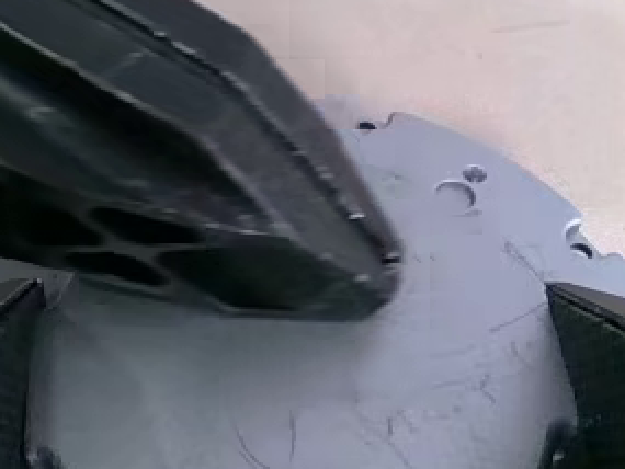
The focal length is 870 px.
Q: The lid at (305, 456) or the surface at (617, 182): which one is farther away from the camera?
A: surface at (617, 182)
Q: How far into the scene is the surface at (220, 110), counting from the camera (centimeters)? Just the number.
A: 7.8
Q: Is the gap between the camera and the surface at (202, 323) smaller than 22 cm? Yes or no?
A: Yes
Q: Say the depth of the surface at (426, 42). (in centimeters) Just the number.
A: 17.8
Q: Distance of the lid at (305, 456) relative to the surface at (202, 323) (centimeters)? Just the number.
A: 1.9
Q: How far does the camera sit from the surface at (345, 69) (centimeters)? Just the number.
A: 17.2
